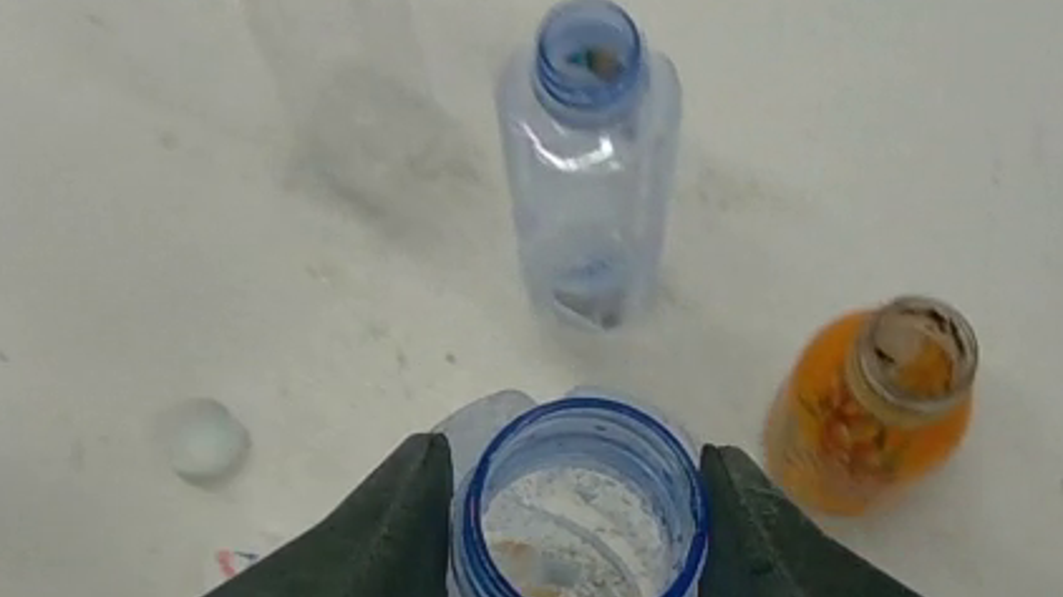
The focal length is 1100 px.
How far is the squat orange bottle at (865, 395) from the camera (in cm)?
36.7
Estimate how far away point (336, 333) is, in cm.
45.9
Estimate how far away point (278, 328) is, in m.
0.459
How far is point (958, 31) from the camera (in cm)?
51.7
